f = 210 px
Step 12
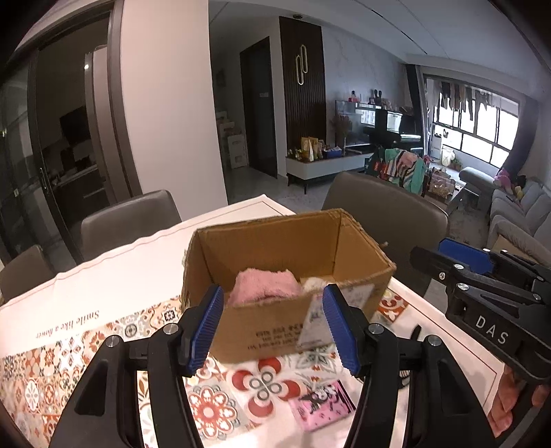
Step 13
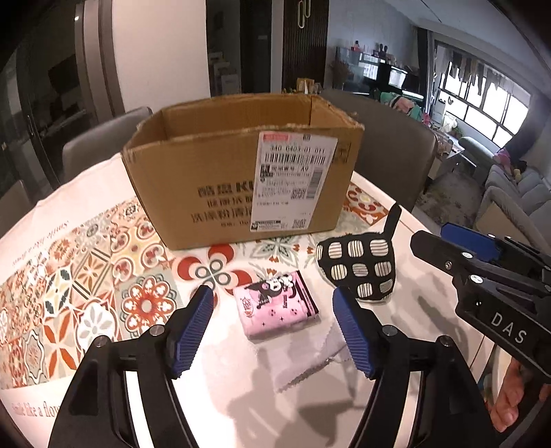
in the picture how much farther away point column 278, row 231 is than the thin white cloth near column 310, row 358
3.3 inches.
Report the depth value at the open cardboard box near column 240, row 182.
7.7 inches.
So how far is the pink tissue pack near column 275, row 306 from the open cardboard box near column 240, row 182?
4.7 inches.
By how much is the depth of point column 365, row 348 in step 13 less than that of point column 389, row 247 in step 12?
15.2 inches.
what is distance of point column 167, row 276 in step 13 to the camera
9.2 inches.
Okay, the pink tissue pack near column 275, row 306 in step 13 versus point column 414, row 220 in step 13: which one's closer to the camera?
The pink tissue pack near column 275, row 306 in step 13.
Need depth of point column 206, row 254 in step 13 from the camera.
10.1 inches.
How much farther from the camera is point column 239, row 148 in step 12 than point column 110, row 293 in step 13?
125.4 inches.
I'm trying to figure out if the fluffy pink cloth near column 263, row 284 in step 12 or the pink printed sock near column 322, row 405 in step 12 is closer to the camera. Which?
The pink printed sock.
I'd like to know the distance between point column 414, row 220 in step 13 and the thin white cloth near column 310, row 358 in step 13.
10.8 inches.
